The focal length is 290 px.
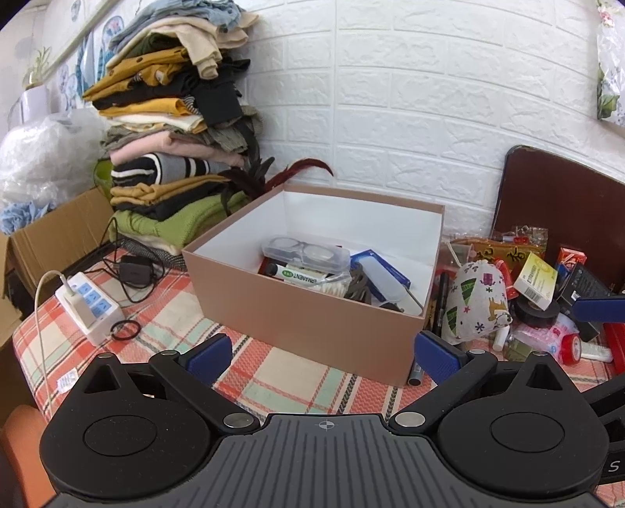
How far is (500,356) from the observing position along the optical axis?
1.093 feet

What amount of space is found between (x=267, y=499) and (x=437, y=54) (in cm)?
55.0

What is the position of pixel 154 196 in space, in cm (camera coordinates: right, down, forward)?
(-29.4, -11.9, 43.3)

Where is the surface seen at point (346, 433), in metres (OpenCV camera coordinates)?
(0.005, 0.035, 0.054)

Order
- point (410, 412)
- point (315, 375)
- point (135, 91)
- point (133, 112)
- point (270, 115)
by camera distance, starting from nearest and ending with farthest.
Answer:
point (410, 412)
point (315, 375)
point (135, 91)
point (133, 112)
point (270, 115)

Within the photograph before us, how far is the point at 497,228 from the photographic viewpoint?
0.467 meters

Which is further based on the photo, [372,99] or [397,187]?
[397,187]

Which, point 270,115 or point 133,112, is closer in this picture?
point 133,112

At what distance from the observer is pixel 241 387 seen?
0.312 metres

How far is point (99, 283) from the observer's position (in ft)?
1.523

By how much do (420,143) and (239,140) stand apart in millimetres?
332

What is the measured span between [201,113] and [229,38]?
6.68 inches

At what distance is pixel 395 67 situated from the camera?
0.408 meters

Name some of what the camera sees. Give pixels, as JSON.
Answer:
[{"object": "clear glasses case", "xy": [305, 252]}]

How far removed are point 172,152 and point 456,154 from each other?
49.7 cm

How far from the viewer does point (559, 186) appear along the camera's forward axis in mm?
373

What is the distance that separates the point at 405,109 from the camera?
44.4 centimetres

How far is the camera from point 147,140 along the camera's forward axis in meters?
0.421
